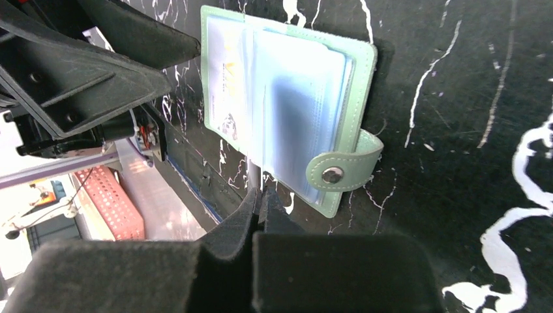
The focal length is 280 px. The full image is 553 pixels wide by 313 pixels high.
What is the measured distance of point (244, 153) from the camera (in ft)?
0.740

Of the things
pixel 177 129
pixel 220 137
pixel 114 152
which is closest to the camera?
pixel 220 137

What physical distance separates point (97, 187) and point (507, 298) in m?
0.890

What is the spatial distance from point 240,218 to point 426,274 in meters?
0.074

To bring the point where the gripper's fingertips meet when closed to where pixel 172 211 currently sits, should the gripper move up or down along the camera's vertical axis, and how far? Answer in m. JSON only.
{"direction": "down", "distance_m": 0.073}

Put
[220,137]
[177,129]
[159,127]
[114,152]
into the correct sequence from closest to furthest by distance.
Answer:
[220,137]
[177,129]
[159,127]
[114,152]

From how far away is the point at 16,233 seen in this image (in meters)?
1.182

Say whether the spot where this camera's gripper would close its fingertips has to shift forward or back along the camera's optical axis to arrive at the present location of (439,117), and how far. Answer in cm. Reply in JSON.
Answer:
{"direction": "back", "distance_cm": 3.2}

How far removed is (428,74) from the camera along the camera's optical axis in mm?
116

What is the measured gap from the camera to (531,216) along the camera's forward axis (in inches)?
4.07

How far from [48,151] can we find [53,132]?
24.7cm

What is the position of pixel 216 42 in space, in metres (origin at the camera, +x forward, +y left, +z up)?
(0.213, 0.045, 0.089)

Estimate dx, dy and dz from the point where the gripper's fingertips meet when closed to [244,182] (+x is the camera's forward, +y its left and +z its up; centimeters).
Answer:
(11.1, 2.2, -0.3)

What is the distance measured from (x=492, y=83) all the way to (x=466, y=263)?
0.079 meters

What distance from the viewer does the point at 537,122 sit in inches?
3.72

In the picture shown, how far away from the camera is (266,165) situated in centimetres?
20.9

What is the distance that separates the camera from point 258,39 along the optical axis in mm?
176

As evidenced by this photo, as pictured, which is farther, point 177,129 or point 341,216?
point 177,129

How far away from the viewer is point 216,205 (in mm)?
335

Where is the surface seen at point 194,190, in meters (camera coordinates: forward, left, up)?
(0.371, 0.109, -0.041)

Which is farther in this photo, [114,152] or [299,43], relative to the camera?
[114,152]

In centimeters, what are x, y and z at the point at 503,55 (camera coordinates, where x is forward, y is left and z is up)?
(9.6, -7.8, 3.6)

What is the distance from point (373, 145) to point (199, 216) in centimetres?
29.8

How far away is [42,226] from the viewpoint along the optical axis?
2413 millimetres

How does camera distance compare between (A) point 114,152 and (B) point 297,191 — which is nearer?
(B) point 297,191

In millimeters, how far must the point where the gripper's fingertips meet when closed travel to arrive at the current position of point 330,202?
48

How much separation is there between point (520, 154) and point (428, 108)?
3.6 centimetres
